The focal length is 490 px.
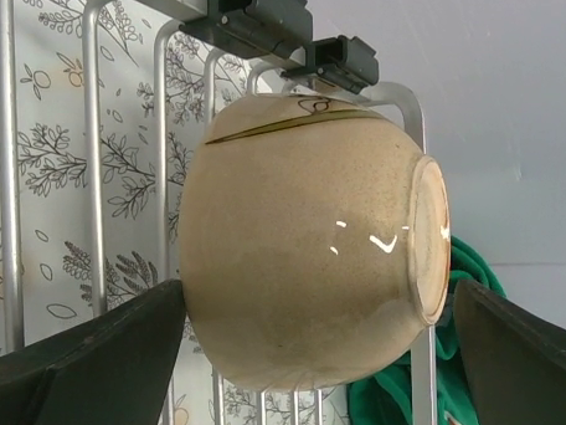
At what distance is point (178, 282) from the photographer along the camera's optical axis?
14.2 cm

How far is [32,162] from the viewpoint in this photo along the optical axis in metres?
0.167

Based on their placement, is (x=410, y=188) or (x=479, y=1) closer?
(x=410, y=188)

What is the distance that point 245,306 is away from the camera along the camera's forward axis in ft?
0.413

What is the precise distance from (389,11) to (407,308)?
0.199 metres

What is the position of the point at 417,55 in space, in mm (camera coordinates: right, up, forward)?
(84, 97, 299)

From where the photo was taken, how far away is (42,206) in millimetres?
169

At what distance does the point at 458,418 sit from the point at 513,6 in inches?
10.36

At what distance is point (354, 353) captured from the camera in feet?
0.418

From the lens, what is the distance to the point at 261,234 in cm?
12.3

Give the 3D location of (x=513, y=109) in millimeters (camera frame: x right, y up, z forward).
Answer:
(164, 73, 336)

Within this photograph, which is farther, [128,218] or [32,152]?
[128,218]

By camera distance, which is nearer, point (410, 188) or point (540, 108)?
point (410, 188)

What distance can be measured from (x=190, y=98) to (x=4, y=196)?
0.342ft

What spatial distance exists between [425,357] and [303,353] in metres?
0.110

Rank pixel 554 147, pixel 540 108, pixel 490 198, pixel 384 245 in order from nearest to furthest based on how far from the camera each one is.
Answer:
pixel 384 245
pixel 540 108
pixel 554 147
pixel 490 198

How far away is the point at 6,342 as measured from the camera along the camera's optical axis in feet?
0.497

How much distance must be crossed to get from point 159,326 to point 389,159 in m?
0.074

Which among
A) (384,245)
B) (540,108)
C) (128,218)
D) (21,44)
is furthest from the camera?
(540,108)

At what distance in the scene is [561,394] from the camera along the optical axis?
76mm

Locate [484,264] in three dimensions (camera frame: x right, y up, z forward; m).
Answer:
(0.146, -0.037, 0.342)

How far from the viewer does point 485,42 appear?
0.278 meters

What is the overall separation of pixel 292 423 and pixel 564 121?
26.5 centimetres
